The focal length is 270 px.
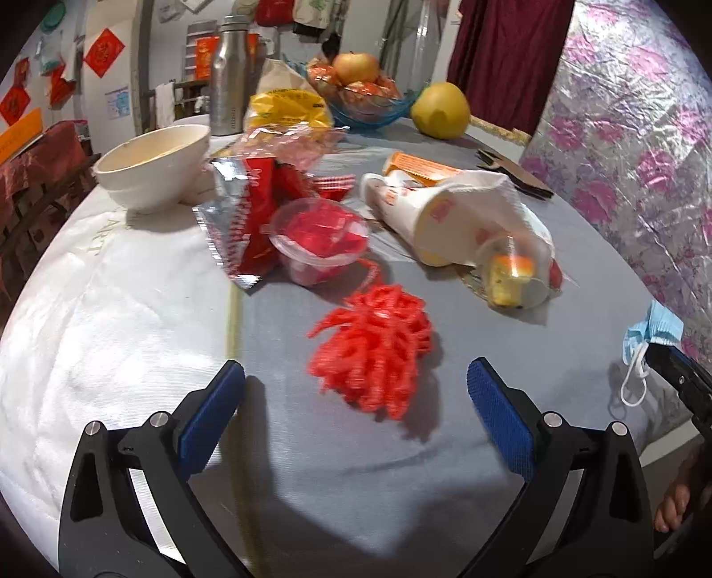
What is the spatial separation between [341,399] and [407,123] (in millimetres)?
641

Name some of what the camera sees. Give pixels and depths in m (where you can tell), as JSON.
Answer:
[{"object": "tipped paper cup", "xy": [414, 214], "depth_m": 0.156}, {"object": "red wrapper", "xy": [254, 214], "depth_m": 0.136}, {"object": "mask", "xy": [654, 329]}, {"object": "red foam fruit net", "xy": [374, 347]}, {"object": "white bowl", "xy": [156, 165], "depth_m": 0.148}]

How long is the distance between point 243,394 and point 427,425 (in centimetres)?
8.4

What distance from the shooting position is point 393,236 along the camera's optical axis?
0.209 meters

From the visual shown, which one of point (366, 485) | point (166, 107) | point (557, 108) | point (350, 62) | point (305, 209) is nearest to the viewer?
point (366, 485)

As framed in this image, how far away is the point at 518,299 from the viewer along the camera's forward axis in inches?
6.27

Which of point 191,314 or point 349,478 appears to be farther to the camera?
point 191,314

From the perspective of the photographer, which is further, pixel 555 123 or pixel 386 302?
pixel 555 123

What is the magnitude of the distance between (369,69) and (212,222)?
41.2cm

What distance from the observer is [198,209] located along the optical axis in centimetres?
15.6

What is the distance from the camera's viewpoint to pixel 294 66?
0.304m

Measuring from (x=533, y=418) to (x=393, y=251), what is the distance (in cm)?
14.9

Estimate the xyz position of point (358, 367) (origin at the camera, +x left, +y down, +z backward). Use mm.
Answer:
(-1, 29, -98)

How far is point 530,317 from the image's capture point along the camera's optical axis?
169mm

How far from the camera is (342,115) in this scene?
1.308 ft

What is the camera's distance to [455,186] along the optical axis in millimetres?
147

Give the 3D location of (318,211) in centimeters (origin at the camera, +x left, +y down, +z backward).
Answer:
(2.3, -4.5, -15.8)

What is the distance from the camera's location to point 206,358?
0.117m
